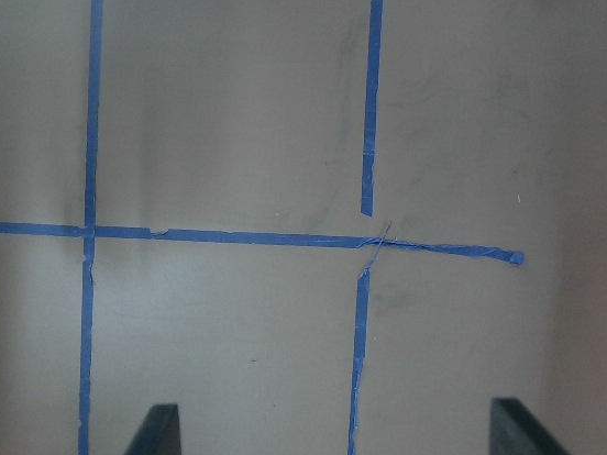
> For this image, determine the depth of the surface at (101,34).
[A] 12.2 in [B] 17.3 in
B
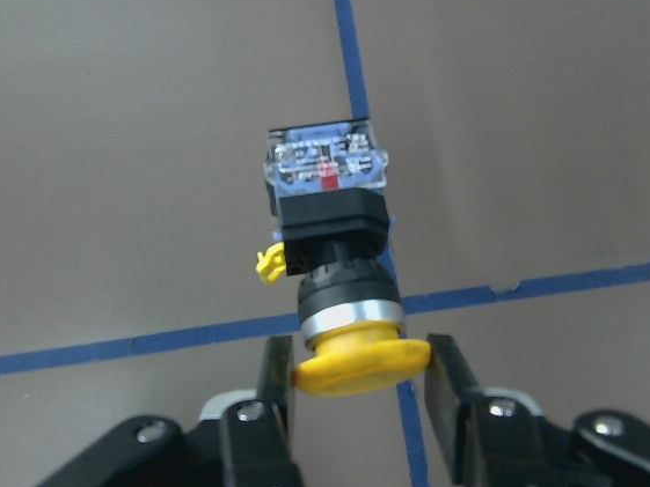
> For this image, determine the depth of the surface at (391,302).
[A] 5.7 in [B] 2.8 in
A
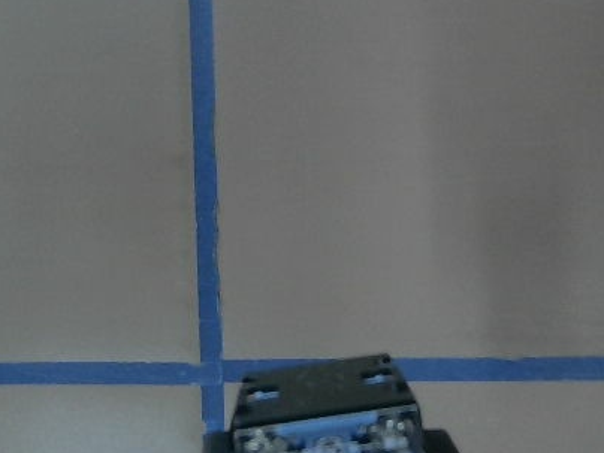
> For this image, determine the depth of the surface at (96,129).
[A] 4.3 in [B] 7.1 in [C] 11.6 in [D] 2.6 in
C
